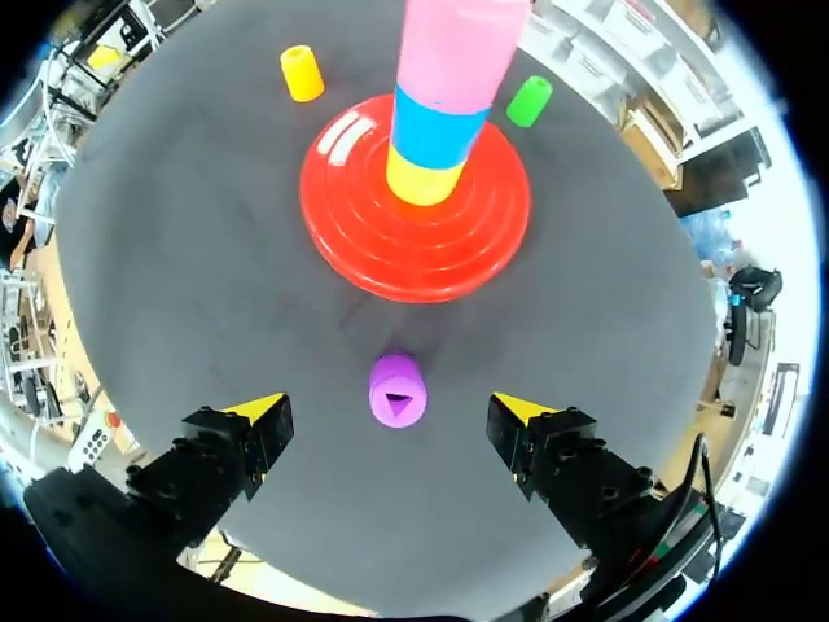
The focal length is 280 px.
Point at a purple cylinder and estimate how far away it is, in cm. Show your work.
Position in the image: (397, 390)
Opposite edges: (369, 391), (425, 391)
Apparent size = 425 − 369 = 56 px
Actual size ≈ 2.9 cm
Distance = focal length × actual size ÷ apparent size = 280 × 2.9 ÷ 56 = 14.5 cm
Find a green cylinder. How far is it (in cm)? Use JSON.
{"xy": [529, 100], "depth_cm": 16.6}
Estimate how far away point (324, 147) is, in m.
0.170
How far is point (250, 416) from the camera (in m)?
0.074
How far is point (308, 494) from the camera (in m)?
0.189
